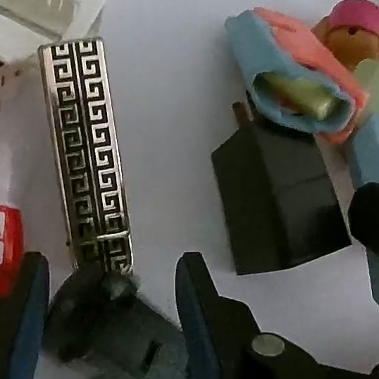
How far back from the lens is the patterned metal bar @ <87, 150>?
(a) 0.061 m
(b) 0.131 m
(b) 0.131 m
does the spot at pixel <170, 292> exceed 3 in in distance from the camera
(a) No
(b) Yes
(b) Yes
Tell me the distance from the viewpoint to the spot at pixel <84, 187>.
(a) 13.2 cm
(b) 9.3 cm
(a) 13.2 cm
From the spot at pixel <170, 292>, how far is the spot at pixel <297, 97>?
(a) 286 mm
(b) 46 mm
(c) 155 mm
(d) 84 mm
(d) 84 mm
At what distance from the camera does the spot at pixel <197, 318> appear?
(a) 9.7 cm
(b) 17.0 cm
(a) 9.7 cm
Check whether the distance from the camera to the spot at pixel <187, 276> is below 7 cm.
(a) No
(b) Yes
(a) No
